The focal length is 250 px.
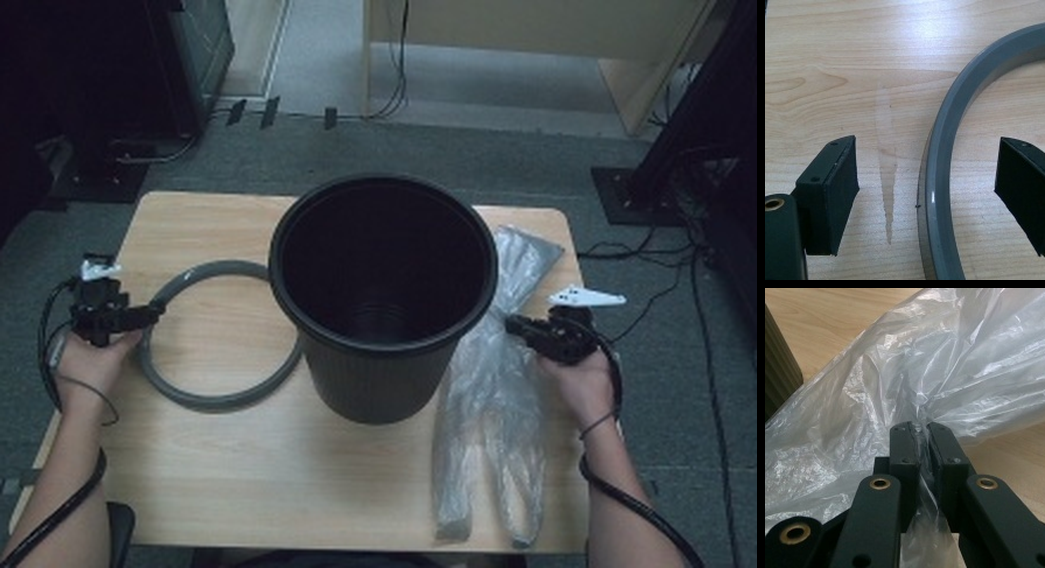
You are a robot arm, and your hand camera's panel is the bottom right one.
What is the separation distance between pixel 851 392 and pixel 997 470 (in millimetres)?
98

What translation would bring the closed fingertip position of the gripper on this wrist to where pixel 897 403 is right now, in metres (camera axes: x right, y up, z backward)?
(-0.010, 0.020, -0.026)

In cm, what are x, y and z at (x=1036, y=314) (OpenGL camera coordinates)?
(8.0, 6.9, -15.6)

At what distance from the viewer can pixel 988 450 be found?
153mm

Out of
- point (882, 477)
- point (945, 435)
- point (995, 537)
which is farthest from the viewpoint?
point (945, 435)

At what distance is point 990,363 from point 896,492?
0.101 metres

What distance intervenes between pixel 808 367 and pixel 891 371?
108 mm

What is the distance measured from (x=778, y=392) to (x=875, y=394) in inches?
2.99

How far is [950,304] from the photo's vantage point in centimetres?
17.9

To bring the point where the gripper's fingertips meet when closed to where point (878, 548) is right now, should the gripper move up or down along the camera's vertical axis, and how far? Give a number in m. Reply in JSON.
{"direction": "down", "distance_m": 0.018}

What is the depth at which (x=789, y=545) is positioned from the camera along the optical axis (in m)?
0.054

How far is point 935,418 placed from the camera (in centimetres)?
12.4

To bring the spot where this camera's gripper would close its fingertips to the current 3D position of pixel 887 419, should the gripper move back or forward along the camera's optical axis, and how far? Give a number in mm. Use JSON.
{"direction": "forward", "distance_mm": 23}

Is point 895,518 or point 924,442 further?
point 924,442

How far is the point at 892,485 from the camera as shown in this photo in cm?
7.3

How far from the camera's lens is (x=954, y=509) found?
0.084 metres

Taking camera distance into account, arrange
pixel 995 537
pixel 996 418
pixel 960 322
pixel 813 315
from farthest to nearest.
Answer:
pixel 813 315 → pixel 960 322 → pixel 996 418 → pixel 995 537

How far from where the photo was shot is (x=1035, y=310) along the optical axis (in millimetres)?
158

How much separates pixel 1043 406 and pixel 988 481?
0.218 ft

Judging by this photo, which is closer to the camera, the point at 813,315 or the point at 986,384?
the point at 986,384

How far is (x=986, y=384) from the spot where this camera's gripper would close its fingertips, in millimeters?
49

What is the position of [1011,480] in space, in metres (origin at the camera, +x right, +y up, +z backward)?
(0.058, -0.028, -0.140)

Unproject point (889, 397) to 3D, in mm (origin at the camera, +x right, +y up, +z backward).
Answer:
(-9, 18, -144)

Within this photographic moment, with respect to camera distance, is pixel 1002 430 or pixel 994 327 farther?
pixel 994 327

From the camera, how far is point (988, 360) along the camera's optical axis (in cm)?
14.3

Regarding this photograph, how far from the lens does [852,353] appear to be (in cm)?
16.9

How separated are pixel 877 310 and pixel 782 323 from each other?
111mm
